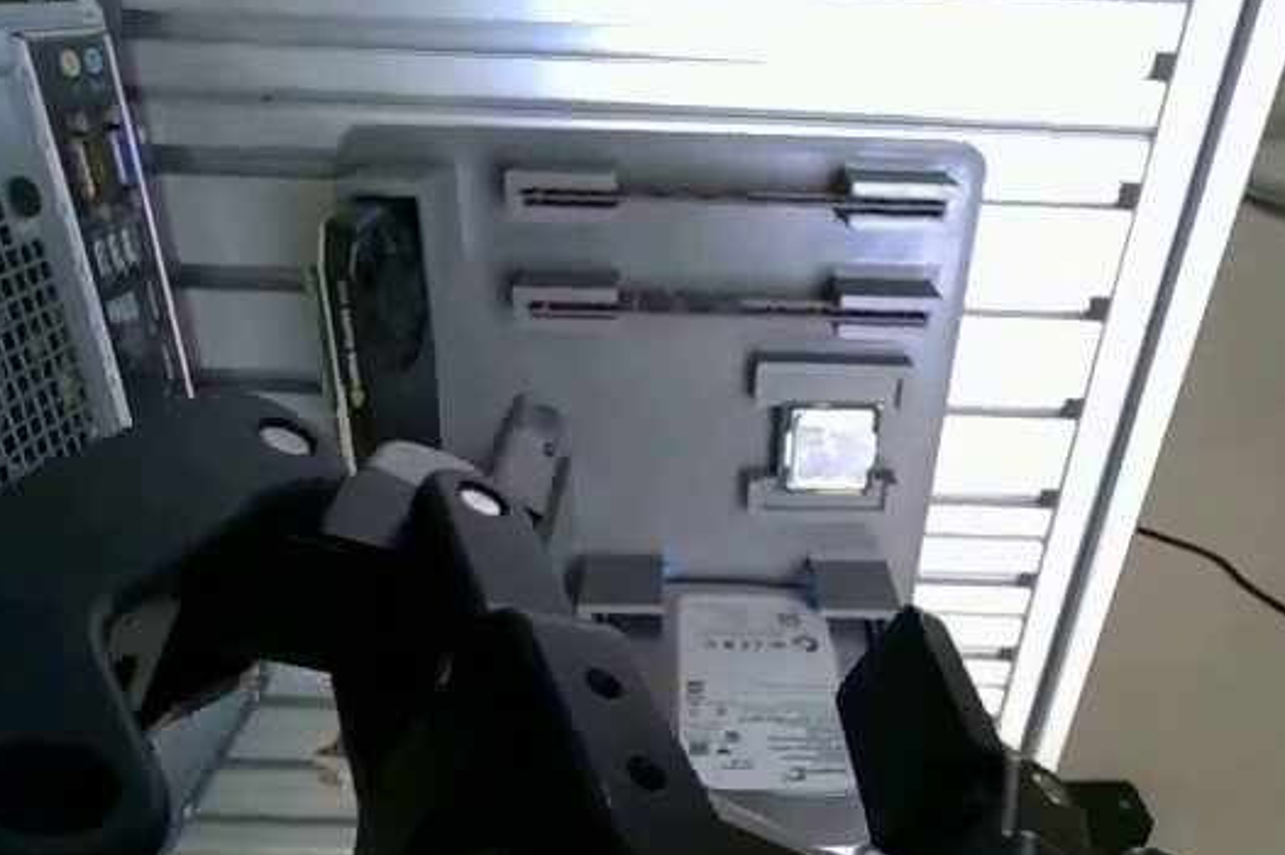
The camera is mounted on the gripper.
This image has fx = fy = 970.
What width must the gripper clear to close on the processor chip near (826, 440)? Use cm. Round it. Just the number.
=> 3
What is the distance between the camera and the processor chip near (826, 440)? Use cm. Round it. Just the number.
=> 36
